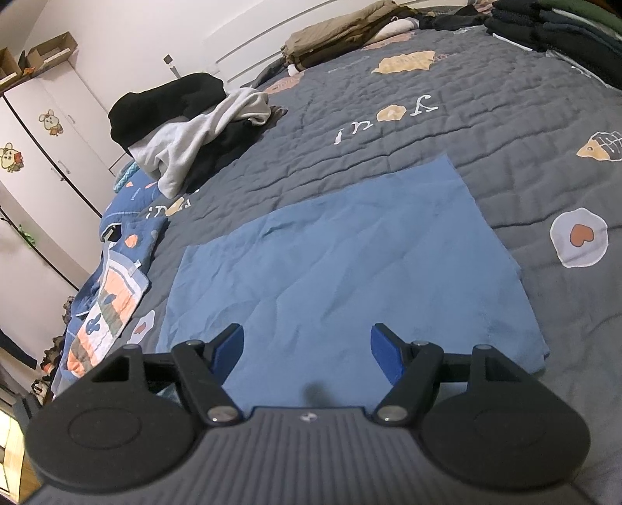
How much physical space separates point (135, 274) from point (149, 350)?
220mm

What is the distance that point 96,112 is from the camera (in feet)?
5.597

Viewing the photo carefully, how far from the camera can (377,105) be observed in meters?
0.514

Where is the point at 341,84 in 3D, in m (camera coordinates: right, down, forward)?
(0.098, -0.527, 0.743)

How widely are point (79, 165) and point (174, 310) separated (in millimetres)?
2094

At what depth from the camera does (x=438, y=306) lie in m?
0.179

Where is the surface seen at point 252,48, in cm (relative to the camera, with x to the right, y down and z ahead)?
(-34.5, -131.5, 140.7)

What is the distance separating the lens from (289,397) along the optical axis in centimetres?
19.7

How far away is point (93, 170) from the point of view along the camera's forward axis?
167.7cm

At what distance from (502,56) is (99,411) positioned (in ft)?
2.780

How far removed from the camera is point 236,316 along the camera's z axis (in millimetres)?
280

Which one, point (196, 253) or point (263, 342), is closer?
point (263, 342)

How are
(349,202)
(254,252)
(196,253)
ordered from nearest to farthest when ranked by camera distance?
(349,202) → (254,252) → (196,253)

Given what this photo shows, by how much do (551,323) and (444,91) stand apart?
0.475 metres

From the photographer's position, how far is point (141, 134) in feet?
2.261

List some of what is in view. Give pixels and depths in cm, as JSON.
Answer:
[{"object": "grey quilted bedspread", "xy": [446, 128], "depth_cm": 36.1}, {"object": "blue cloth", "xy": [342, 272], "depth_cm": 23.4}]

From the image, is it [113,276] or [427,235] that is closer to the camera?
[427,235]

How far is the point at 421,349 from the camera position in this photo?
0.286 ft
